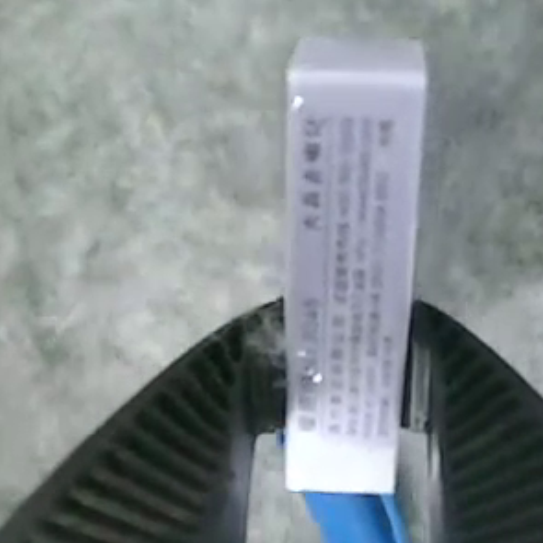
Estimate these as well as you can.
The real width of the small lilac box is roughly 17 mm.
The distance from the camera to the small lilac box is 106 mm.
